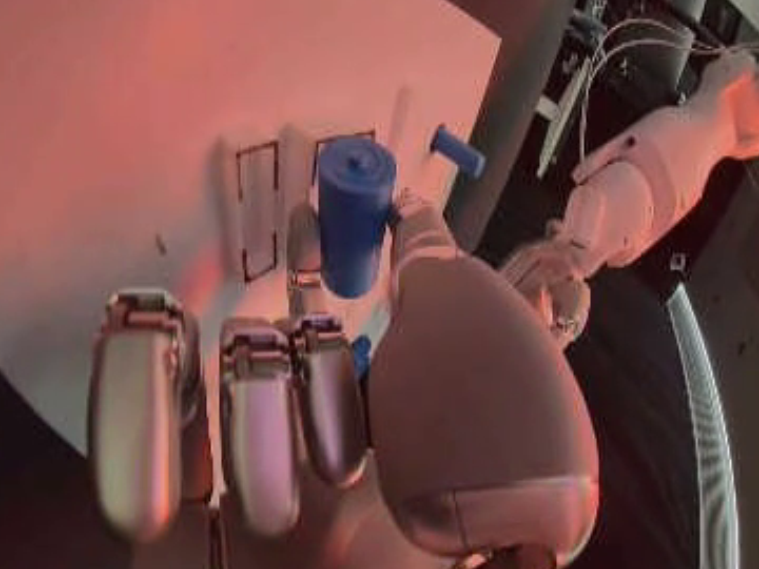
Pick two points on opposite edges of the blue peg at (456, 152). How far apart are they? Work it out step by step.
True span ≈ 4.4 cm
Endpoints: (434, 135), (482, 171)
Apparent span = √((482 − 434)² + (171 − 135)²) = 60 px
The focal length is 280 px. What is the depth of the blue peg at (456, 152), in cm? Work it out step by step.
Depth = focal length × true span ÷ apparent span = 280 × 4.4 ÷ 60 = 20.5 cm
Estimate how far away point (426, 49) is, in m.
0.159
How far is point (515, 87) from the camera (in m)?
0.340
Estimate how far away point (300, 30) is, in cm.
9.6
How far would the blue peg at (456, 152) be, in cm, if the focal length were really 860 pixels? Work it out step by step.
Depth = focal length × true span ÷ apparent span = 860 × 4.4 ÷ 60 = 63.1 cm
